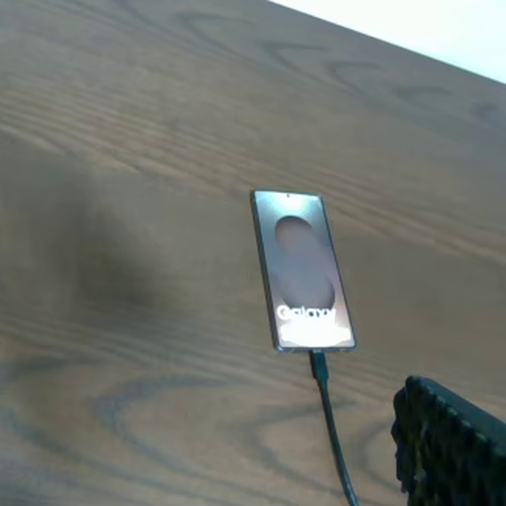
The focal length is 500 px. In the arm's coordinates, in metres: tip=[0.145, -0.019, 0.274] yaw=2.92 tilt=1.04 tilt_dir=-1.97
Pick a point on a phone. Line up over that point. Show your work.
Phone: at (300, 267)
Where the gripper would land: (58, 500)
Error right in the picture ≈ 0.193 m
Error up in the picture ≈ 0.200 m
Picture right, in the arm's axes = (cos(yaw), sin(yaw)) = (cos(2.92), sin(2.92)) = (-0.976, 0.220)
Picture up, in the arm's axes = (-sin(yaw), cos(yaw)) = (-0.220, -0.976)
Move = error right · picture right + error up · picture up = 0.193 · (-0.976, 0.220) + 0.200 · (-0.220, -0.976) = (-0.232, -0.153) m
Target = tip + move = (0.145, -0.019) + (-0.232, -0.153) = (-0.087, -0.172) m
Distance to move = √((-0.232)² + (-0.153)²) = 0.278 m
Already lined up (within 0.02 m)? 0.278 ≥ 0.02, so no
